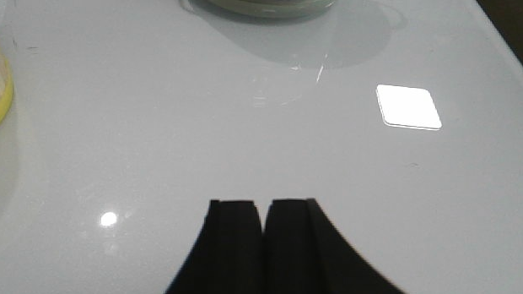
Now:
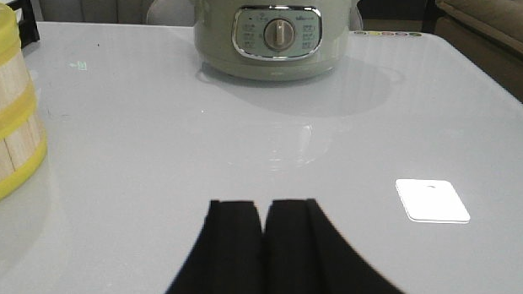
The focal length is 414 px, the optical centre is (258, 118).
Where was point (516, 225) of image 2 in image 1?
[490, 213]
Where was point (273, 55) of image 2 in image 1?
out of view
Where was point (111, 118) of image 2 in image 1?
[85, 55]
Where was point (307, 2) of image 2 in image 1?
out of view
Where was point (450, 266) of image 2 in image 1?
[420, 257]
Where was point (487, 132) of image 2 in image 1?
[479, 97]
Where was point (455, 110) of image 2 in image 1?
[452, 67]
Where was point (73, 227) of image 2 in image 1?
[45, 194]
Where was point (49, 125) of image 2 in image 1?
[15, 60]
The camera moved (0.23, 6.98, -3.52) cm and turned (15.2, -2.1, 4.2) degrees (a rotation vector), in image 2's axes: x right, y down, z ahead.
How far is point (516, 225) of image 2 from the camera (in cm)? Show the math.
In image 1: (490, 213)
Lens distortion: small
Corrected for the turn = (490, 213) rotated by (-15.2, 2.1, -4.2) degrees = (547, 322)
Shift in y = 322 − 225 = 97 px
Pixels from centre = 322 − 118 = 204 px
Depth = (focal length × move down − pixels from centre × move ahead) / shift = (414 × 6.98 − 204 × (-3.52)) / 97 = (2889.72 − (-718.08)) / 97 = 3607.8 / 97 = 37.2 cm
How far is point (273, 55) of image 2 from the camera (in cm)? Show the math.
In image 1: out of view, so can't triangulate
Depth by eye ≈ 56.3 cm
